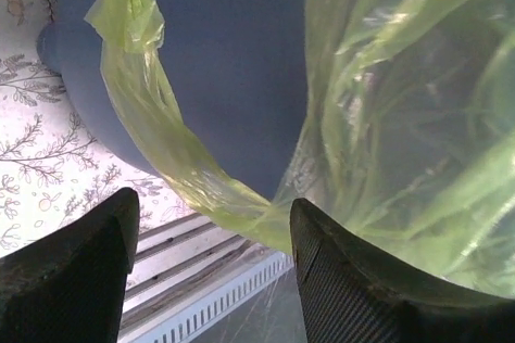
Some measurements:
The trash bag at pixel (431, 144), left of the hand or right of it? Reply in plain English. Confirmed: right.
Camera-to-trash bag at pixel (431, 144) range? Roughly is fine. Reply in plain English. That's 125 mm.
